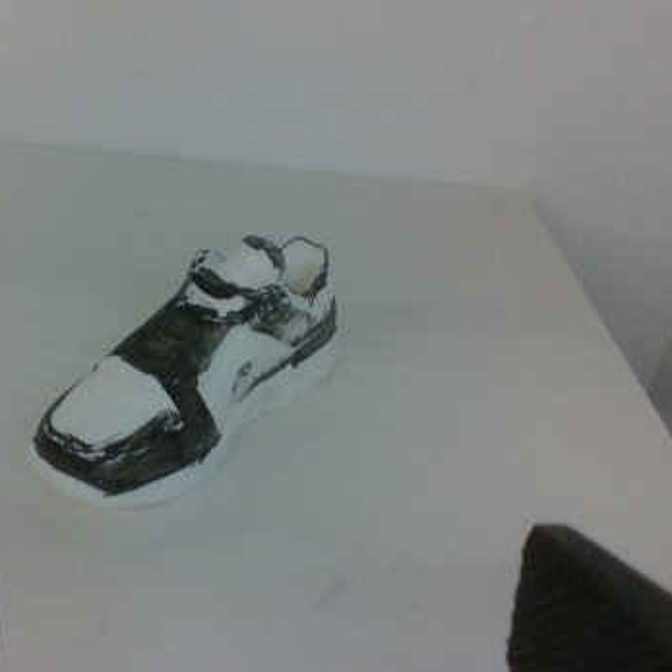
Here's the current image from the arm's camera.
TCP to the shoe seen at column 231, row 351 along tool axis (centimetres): 22.5
